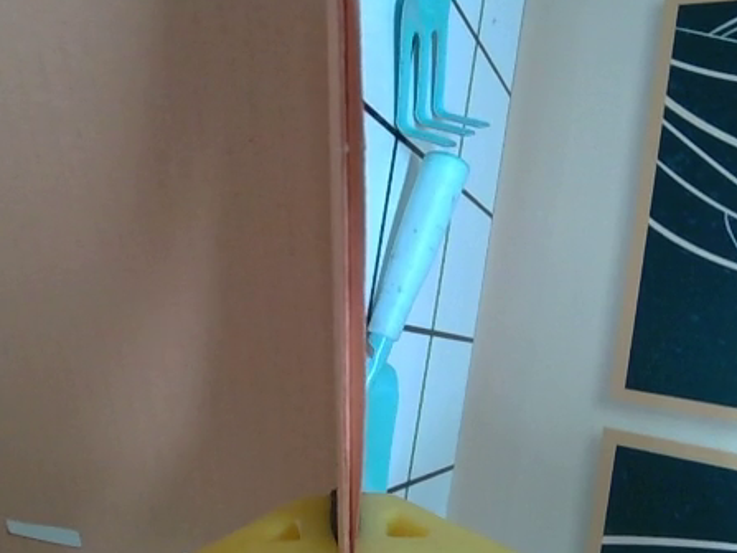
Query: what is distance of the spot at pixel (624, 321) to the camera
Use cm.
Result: 51.4
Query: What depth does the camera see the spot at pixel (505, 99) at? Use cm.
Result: 52.6
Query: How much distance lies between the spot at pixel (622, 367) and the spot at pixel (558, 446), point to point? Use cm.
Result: 7.9
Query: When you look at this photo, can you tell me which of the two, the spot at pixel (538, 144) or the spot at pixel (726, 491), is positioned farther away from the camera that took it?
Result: spot at pixel (538, 144)
